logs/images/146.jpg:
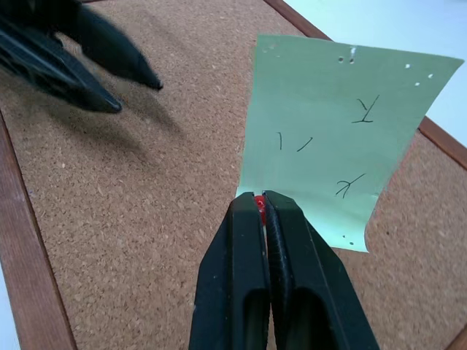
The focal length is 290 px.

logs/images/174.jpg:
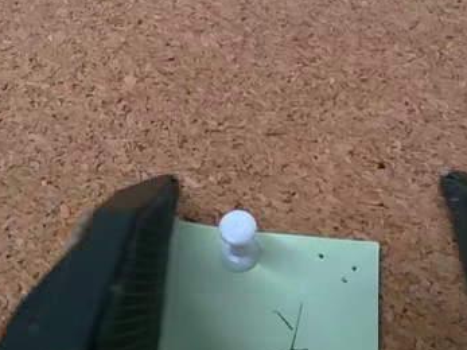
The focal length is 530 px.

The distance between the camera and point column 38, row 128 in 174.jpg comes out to 12.2 cm.
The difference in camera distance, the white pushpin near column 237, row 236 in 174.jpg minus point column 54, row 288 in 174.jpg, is 2.3 cm.
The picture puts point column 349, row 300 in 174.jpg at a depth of 10.1 cm.
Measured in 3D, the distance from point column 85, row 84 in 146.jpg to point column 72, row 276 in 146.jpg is 9.6 cm.
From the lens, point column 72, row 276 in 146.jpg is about 13.5 cm away.
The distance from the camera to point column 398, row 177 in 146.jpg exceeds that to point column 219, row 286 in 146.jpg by 13.2 cm.
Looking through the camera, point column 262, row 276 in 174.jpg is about 10.4 cm away.
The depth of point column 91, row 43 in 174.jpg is 13.5 cm.
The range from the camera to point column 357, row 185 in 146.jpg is 15.6 cm.
